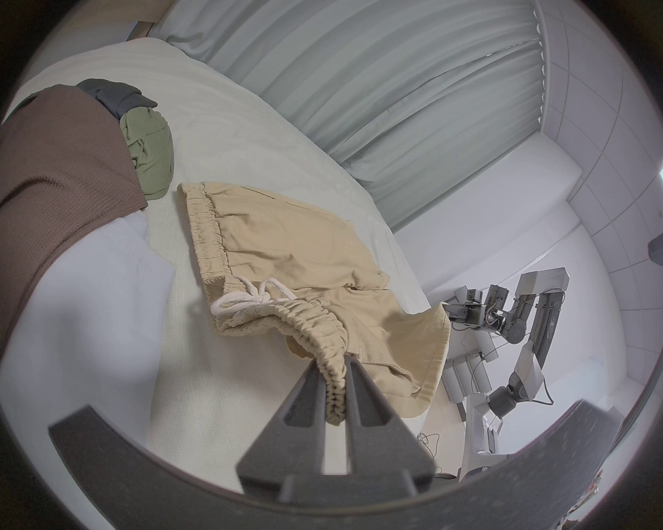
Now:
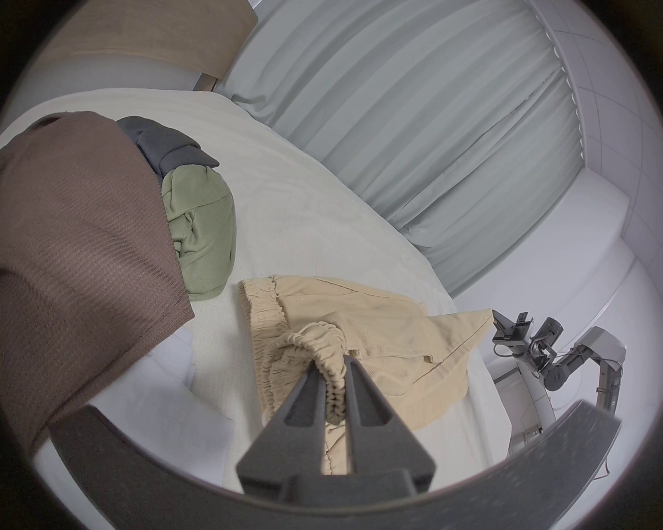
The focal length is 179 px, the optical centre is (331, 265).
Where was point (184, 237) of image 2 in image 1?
[138, 156]
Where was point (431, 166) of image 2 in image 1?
[375, 103]
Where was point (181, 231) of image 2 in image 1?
[136, 151]
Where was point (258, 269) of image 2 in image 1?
[191, 178]
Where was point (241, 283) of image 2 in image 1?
[179, 185]
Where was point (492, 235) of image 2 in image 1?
[434, 175]
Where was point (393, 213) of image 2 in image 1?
[334, 147]
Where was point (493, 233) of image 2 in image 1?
[435, 174]
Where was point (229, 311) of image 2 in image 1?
[171, 205]
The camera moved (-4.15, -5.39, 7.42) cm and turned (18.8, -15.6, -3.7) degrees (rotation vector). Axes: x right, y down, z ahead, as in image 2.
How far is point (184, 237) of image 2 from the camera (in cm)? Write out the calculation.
Match in image 1: (138, 156)
Lens distortion: too large to triangulate
Depth ≈ 10.7 cm
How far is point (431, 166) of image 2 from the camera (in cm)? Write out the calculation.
Match in image 1: (375, 103)
Lens distortion: too large to triangulate
Depth ≈ 101.7 cm
